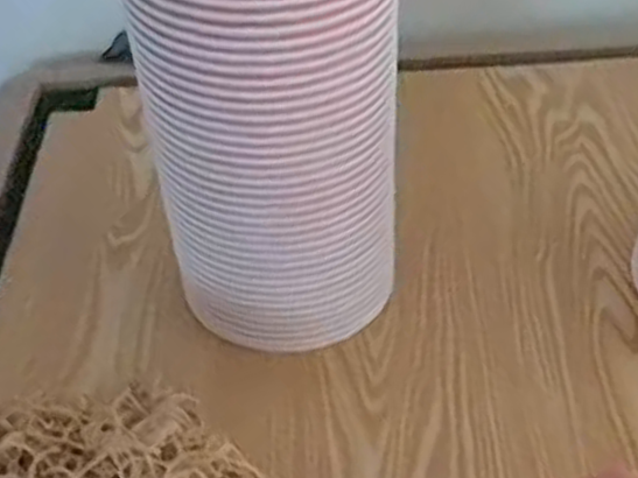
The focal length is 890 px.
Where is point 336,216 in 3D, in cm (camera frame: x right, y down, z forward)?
(1.2, -1.4, 57.0)

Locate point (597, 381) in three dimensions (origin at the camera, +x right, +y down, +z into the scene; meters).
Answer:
(0.196, 0.100, 0.608)

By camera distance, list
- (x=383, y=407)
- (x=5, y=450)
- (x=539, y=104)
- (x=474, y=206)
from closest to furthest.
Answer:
(x=5, y=450), (x=383, y=407), (x=474, y=206), (x=539, y=104)

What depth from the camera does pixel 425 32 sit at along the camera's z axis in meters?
1.113

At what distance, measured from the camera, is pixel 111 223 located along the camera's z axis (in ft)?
2.451

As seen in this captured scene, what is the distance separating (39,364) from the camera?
63.1 cm

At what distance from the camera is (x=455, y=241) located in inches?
28.15

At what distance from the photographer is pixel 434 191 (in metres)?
0.751

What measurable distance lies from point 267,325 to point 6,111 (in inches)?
17.61

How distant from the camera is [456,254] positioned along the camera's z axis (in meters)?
0.705

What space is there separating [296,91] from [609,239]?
1.073 ft

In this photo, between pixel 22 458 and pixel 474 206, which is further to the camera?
pixel 474 206

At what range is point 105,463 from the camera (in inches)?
20.12

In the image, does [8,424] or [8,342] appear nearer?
[8,424]

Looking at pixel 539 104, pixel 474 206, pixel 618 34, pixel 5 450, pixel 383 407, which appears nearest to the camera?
pixel 5 450

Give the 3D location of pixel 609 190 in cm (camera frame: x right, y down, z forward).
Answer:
(24.9, -4.1, 75.3)

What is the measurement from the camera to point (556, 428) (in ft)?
1.898

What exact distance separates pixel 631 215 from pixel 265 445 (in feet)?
1.196

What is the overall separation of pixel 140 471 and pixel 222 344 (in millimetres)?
153

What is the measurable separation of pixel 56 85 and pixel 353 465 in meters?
0.552

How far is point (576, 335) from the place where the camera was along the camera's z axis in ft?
2.098

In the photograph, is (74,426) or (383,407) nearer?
(74,426)

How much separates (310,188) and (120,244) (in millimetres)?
233
